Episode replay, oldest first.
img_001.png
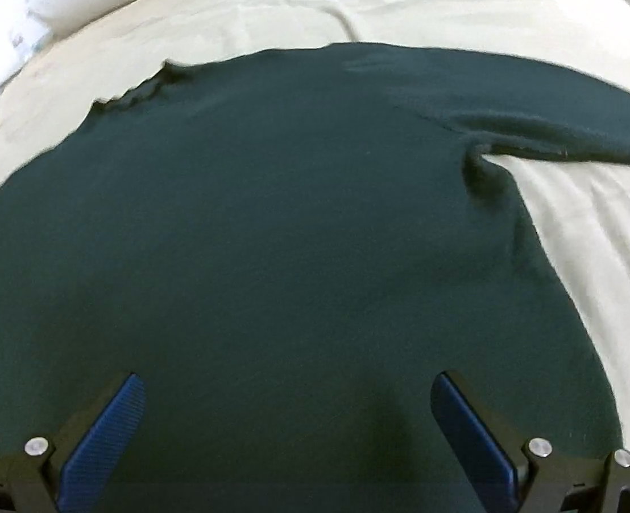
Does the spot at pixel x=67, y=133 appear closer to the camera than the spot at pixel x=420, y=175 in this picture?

No

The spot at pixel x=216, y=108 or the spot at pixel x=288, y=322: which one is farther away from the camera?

The spot at pixel x=216, y=108

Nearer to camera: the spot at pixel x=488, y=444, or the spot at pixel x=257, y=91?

The spot at pixel x=488, y=444

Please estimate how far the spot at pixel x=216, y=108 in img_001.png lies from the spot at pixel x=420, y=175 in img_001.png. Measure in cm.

Approximately 16.5 cm

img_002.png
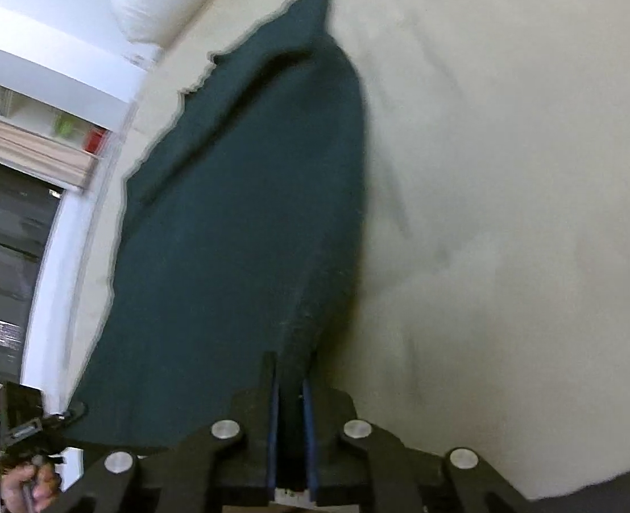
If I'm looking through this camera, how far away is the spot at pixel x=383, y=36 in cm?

Approximately 22.3 cm

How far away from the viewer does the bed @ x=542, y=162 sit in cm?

Approximately 12.3 cm

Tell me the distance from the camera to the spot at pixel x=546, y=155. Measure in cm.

Approximately 12.2 cm

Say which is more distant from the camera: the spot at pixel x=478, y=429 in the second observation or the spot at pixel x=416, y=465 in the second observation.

The spot at pixel x=478, y=429 in the second observation

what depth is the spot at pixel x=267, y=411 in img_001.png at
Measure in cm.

Approximately 13.2 cm

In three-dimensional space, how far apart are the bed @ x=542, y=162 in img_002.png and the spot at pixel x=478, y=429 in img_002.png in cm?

Approximately 11.2 cm

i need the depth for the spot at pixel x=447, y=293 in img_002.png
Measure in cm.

Approximately 14.0 cm

